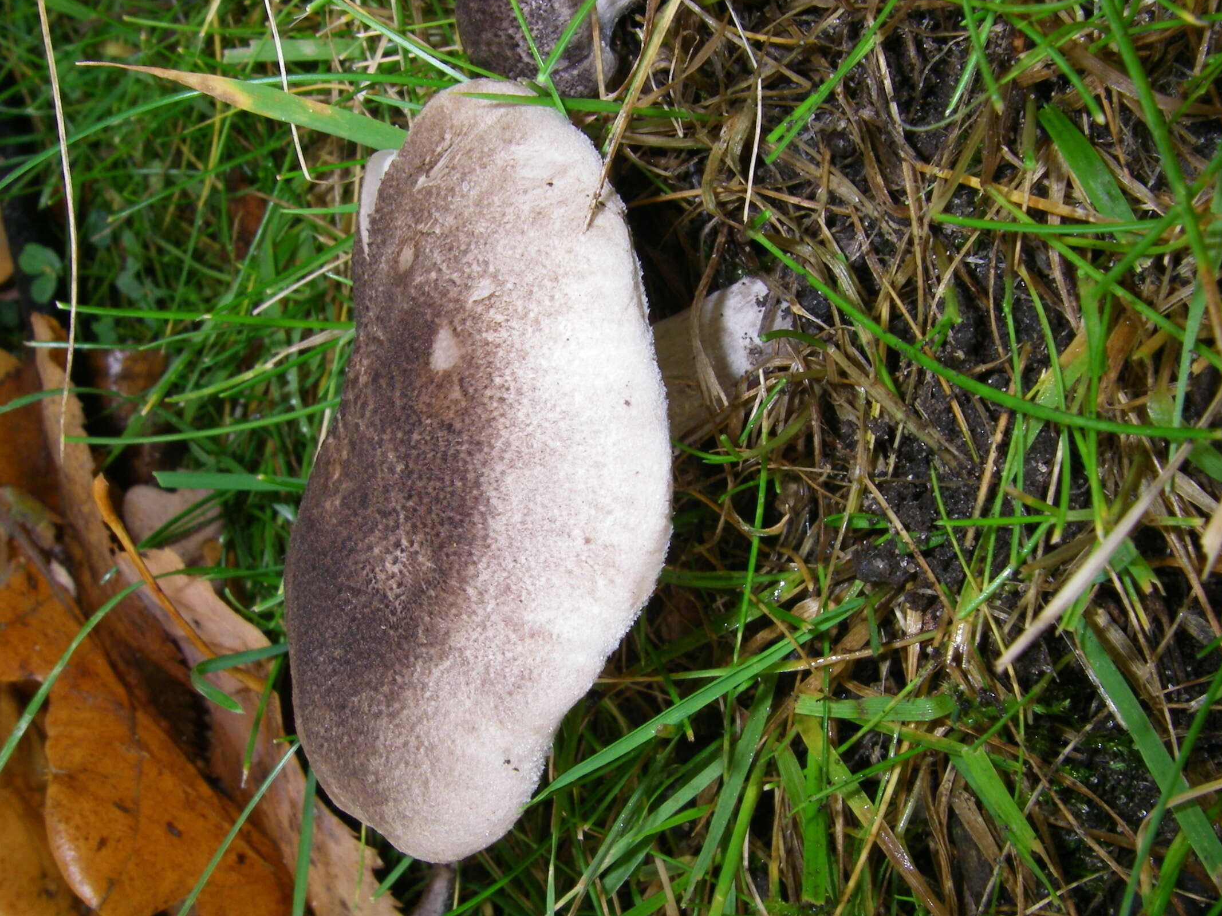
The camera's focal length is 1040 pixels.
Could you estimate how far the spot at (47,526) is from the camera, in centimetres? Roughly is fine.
15 cm
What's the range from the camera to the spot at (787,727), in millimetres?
112 mm
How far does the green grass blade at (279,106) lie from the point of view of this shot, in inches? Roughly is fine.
4 in
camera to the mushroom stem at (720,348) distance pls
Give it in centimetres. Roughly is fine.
11 cm
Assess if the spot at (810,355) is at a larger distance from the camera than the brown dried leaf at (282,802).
no
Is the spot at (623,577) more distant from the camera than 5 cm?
yes
